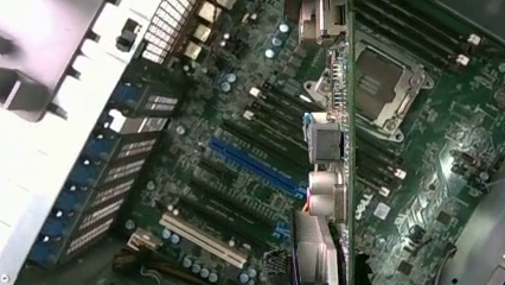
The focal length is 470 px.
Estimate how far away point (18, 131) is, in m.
0.450
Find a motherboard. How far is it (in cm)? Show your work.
Position in the image: (440, 107)
Edges: (168, 62), (464, 224)
Apparent size = sqrt((464 - 168)**2 + (224 - 62)**2) = 337 px
Actual size ~ 30.4 cm
Distance from the camera = focal length * actual size / apparent size = 470 * 30.4 / 337 = 42.4 cm
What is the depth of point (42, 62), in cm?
44.2
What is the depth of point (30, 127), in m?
0.450
